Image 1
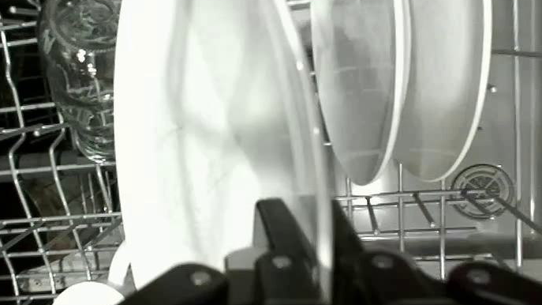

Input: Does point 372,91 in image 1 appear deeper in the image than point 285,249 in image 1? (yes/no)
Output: yes
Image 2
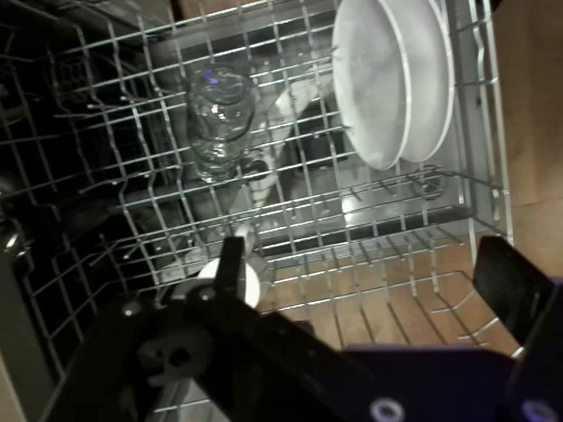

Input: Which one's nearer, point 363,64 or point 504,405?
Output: point 504,405
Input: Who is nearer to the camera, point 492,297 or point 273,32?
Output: point 492,297
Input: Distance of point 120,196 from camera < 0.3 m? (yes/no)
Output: no
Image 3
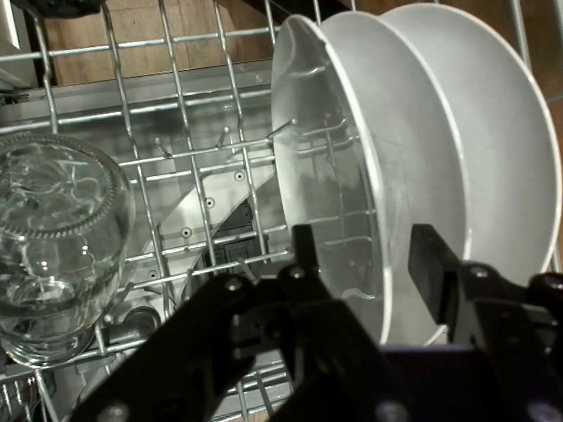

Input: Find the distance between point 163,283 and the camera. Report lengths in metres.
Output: 0.34 m
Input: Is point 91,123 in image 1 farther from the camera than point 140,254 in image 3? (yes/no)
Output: yes
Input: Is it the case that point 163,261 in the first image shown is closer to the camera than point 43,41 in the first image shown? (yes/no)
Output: yes
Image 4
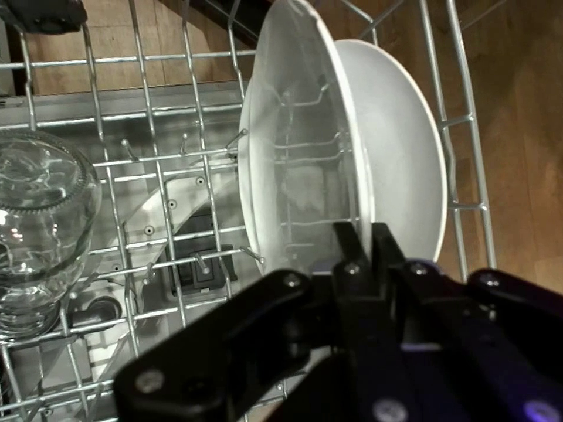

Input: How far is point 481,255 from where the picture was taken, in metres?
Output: 1.12 m
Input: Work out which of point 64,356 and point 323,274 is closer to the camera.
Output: point 323,274
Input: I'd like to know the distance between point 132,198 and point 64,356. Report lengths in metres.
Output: 0.15 m
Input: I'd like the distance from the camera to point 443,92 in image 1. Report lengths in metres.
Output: 0.34 m
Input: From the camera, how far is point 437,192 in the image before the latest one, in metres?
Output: 0.20 m
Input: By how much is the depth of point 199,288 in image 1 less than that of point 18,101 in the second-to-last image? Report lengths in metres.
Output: 0.56 m
